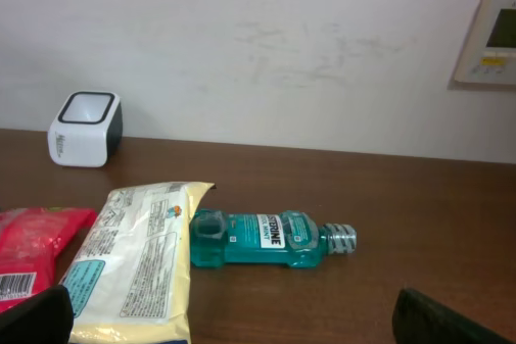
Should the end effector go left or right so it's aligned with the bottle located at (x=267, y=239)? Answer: From what I can see, right.
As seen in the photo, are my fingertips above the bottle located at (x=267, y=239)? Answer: No.
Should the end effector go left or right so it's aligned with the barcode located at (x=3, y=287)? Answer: From what I can see, left.
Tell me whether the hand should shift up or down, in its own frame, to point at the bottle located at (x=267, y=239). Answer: Move the gripper down.
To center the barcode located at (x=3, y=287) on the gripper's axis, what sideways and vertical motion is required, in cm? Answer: Go 18.5 centimetres left and 11.6 centimetres down.
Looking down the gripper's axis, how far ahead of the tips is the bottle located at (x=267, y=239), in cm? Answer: About 20.8 centimetres along the axis.
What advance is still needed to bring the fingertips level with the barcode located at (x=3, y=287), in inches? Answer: 5.2 inches in the pointing direction.
